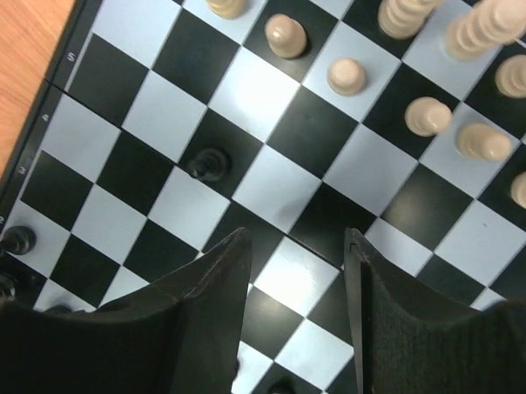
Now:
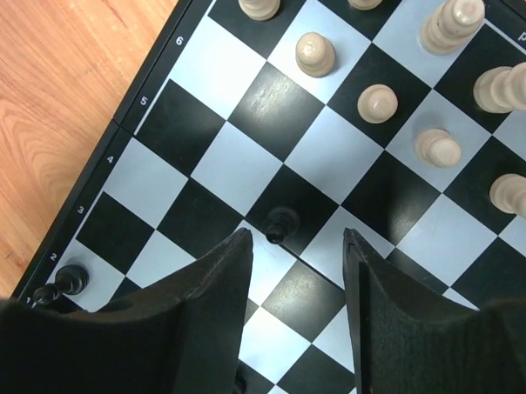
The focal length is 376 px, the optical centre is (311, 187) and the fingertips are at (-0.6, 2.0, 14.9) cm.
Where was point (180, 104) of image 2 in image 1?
[108, 59]
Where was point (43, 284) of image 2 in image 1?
out of view
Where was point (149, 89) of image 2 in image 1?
[75, 44]
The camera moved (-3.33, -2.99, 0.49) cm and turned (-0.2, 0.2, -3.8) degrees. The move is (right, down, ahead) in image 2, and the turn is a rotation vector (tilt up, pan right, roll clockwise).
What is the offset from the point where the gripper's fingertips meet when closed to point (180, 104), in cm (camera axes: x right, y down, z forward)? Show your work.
In image 1: (108, 59)
Lens distortion: small
With the camera's turn undone = (108, 59) rotated by (0.2, -0.2, 3.8) degrees = (115, 44)
Disparity in x = 115 − 180 = -65 px
Pixels from centre = 115 − 311 = -196 px
Depth = (focal length × move right − pixels from centre × move ahead) / disparity = (376 × (-3.33) − (-196) × 0.49) / (-65) = (-1252.08 − (-96.04)) / (-65) = -1156.04 / (-65) = 17.8 cm
Right of the camera = (x − centre x) × depth / focal length = (180 − 311) × 17.8 / 376 = -6.2 cm
Down from the camera = (y − centre y) × depth / focal length = (104 − 187) × 17.8 / 376 = -3.9 cm
From the fingertips = (right, down, depth) − fingertips = (-6.2, -3.9, 17.8) − (-0.6, 2.0, 14.9) = (-5.6, -5.9, 2.9) cm
Is that point where the fingertips would close? no
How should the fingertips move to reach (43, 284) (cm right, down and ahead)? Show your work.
In image 1: out of view, so can't triangulate
Depth by eye ≈ 19.5 cm
Right of the camera ≈ -14.1 cm
Down from the camera ≈ 5.1 cm
From the fingertips = (right, down, depth) − fingertips = (-14.1, 5.1, 19.5) − (-0.6, 2.0, 14.9) = (-13.5, 3.1, 4.6) cm
Is that point where the fingertips would close? no
